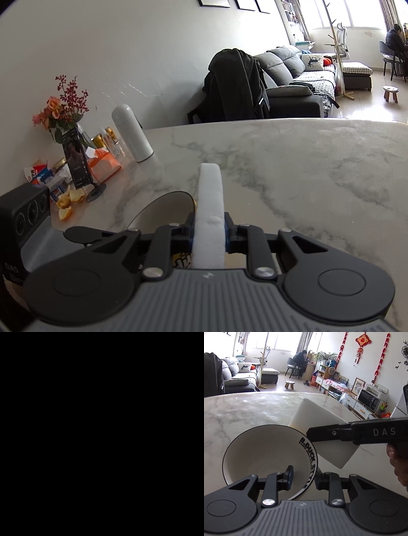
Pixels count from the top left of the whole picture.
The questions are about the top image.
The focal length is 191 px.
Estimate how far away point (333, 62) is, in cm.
231.7
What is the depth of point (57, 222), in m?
0.452
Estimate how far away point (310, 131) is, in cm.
36.9
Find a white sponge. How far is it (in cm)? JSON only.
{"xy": [210, 204], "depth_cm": 11.5}
